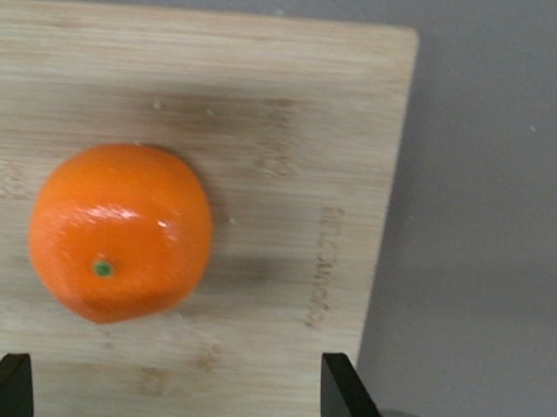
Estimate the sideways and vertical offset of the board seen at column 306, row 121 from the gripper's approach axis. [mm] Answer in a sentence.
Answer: Move 54 mm right and 82 mm up.
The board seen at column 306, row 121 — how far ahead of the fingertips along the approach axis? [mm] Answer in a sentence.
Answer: It's 64 mm.
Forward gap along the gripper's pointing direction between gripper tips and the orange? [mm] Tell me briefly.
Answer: About 18 mm along the axis.
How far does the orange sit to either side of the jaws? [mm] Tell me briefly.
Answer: Looks like 21 mm left.
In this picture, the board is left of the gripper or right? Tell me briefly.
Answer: Right!
